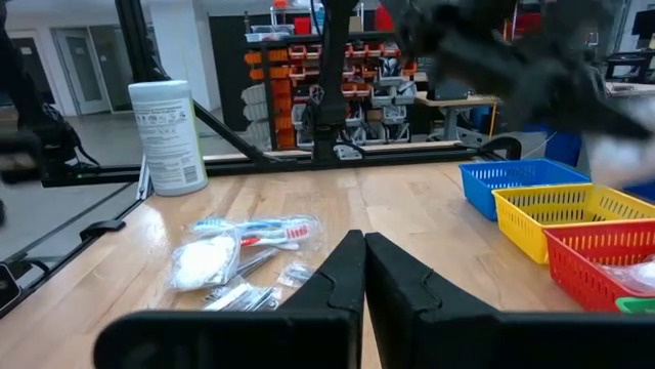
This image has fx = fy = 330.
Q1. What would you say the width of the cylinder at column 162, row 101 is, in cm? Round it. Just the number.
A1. 10

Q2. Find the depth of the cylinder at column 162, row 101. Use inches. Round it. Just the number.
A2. 23

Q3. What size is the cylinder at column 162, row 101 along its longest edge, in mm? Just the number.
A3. 210

